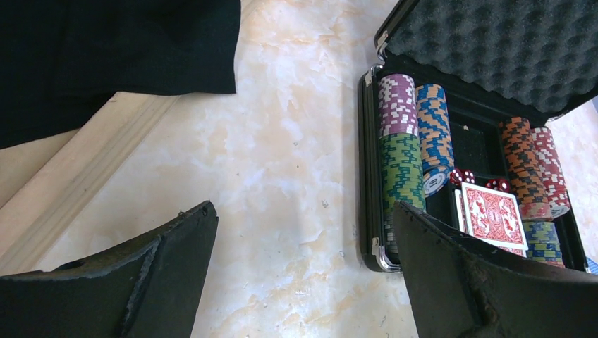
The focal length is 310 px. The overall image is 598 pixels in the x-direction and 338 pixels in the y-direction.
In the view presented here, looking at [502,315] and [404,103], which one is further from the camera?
[404,103]

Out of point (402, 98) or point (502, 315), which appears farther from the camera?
point (402, 98)

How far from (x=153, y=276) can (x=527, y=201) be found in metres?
0.392

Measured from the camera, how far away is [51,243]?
18.8 cm

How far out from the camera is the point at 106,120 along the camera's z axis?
179 millimetres

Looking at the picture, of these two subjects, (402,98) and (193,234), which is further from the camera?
(402,98)

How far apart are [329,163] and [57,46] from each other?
0.757 feet

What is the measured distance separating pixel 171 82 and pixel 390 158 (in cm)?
19.2

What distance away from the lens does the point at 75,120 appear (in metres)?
0.210

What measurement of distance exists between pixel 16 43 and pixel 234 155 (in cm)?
16.8

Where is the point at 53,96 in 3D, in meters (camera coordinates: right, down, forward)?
(-0.157, -0.046, 0.189)

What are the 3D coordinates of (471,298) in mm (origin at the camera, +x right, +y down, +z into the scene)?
(44, 34, 79)

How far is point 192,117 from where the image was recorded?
255 mm

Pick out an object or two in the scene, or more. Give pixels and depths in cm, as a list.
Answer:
- case (366,162): 29.2 cm

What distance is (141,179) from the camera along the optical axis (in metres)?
0.224

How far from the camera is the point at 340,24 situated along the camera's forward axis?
0.365 meters

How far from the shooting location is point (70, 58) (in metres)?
0.196

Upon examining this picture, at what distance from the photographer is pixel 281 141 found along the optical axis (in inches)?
11.13
